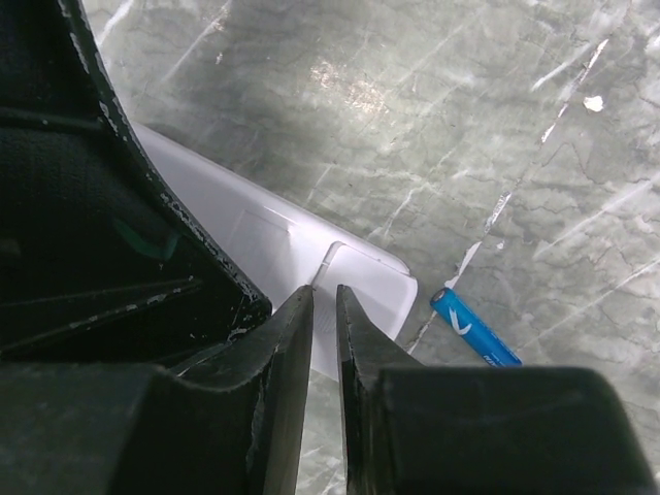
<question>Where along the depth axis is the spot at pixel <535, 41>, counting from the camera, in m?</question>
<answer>0.146</answer>
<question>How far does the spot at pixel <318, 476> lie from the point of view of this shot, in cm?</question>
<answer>18.6</answer>
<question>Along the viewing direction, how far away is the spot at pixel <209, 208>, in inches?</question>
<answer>5.9</answer>
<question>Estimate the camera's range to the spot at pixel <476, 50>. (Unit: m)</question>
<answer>0.149</answer>
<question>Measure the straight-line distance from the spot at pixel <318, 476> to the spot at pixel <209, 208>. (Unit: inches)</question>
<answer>5.2</answer>
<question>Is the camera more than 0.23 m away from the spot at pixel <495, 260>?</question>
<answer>no</answer>
